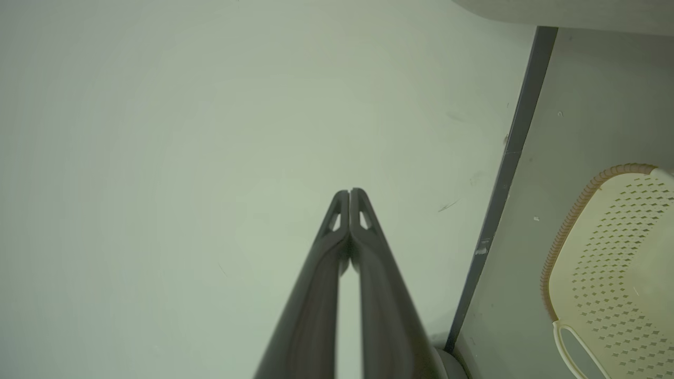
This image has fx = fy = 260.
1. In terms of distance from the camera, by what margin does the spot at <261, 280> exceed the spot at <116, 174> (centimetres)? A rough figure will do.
22 cm
